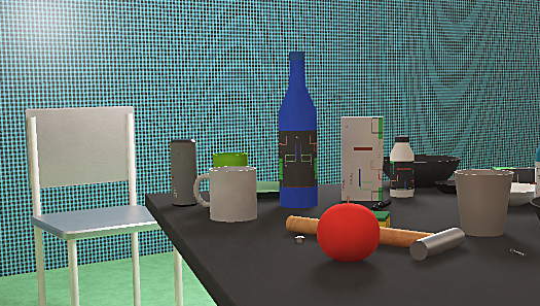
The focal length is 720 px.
Is the bottle at (x=401, y=168) at a shallower depth than the hammer at (x=396, y=237)? Write 1 for yes and 0 for no.
=> 0
Give me the depth of the can at (x=183, y=171). Reply in plain English.
=> Roughly 1.43 metres.
What's the depth of point (x=446, y=188) in this frame? Reply in plain English.
=> Maybe 1.54 metres.
Need depth of point (x=225, y=161) from the camera. Reply in plain English.
=> Maybe 1.41 metres.
Does point (x=365, y=230) appear closer to the camera than point (x=393, y=151) in this picture? Write 1 for yes and 0 for no.
=> 1
How far is it from the bottle at (x=401, y=168) over to the hammer at (x=396, y=237)? Reply in plain English.
=> Best guess: 0.51 metres.
I need to know which of point (x=179, y=218) and point (x=444, y=177) is farther from the camera. Reply in plain English.
=> I'd go with point (x=444, y=177).
Checking: how far is the can at (x=183, y=171) from point (x=225, y=161)? Reply in plain English.
=> It's about 0.09 metres.
